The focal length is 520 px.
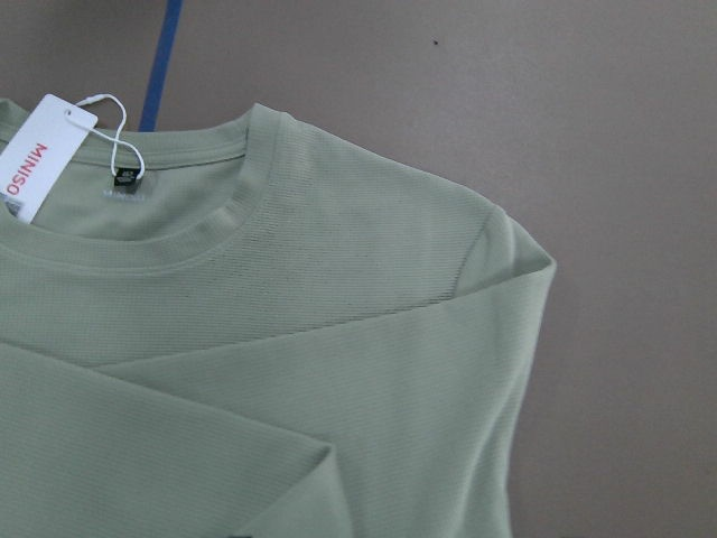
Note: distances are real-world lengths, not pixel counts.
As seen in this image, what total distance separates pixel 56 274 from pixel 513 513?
303 mm

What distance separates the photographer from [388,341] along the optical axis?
0.313m

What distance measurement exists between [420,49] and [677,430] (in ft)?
0.977

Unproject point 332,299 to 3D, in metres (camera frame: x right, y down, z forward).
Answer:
(-0.017, 0.020, 0.319)

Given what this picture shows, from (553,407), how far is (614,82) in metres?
0.233

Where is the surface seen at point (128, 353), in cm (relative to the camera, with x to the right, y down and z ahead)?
(-13.6, 5.1, 30.5)

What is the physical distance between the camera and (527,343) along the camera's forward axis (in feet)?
1.015

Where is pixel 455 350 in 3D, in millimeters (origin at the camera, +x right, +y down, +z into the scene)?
(58, 50, 312)

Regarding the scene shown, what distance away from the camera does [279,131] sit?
0.338 metres

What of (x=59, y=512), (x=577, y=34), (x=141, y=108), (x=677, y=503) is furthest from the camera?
(x=577, y=34)

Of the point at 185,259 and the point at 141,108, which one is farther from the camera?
the point at 141,108

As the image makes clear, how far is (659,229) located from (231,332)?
0.935 feet

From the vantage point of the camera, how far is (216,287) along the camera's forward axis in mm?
316

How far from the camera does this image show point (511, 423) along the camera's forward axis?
1.007 ft

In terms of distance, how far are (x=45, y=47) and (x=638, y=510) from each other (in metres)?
0.476

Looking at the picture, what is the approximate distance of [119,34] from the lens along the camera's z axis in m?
0.355

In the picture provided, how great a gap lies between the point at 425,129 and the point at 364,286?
0.384ft

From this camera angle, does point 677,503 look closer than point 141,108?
Yes

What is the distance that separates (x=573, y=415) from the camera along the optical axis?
31.1cm

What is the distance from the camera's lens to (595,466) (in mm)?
304

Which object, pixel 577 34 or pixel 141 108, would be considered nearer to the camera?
pixel 141 108

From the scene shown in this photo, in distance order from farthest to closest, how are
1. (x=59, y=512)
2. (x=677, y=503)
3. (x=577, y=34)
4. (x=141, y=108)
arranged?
(x=577, y=34) → (x=141, y=108) → (x=677, y=503) → (x=59, y=512)

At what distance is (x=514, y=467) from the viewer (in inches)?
11.86
